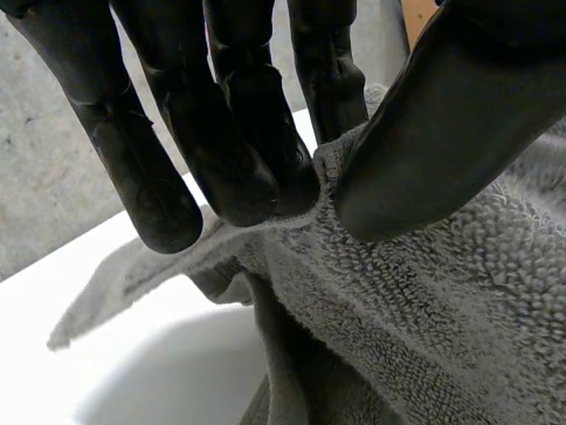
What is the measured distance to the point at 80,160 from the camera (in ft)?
2.228

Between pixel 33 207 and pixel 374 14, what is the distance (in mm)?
968

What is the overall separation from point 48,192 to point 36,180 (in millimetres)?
21

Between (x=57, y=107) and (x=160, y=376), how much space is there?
1.516 ft

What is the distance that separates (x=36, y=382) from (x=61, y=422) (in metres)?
0.070

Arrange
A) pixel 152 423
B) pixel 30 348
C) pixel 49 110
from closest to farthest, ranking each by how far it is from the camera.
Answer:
pixel 152 423 → pixel 30 348 → pixel 49 110

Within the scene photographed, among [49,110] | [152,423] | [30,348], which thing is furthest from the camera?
[49,110]

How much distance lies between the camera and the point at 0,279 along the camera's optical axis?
0.603m

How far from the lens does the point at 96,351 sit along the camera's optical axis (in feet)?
1.326

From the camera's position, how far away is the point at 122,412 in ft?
1.072

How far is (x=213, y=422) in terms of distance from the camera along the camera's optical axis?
0.294m

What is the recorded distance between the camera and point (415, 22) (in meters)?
1.277

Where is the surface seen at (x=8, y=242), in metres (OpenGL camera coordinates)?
(-0.356, -0.040, -0.611)

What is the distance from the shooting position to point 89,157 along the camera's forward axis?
689mm

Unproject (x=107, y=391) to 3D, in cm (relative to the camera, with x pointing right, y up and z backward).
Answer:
(-13.6, -13.9, -35.3)

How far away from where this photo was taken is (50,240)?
0.649m

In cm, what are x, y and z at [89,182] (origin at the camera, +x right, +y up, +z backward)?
(-28.3, 4.4, -68.9)

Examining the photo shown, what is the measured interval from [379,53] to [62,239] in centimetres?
94.4

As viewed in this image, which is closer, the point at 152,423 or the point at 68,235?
the point at 152,423

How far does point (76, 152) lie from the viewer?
675mm

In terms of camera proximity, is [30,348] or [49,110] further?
[49,110]

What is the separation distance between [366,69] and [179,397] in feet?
3.473

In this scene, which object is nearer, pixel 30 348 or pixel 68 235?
pixel 30 348
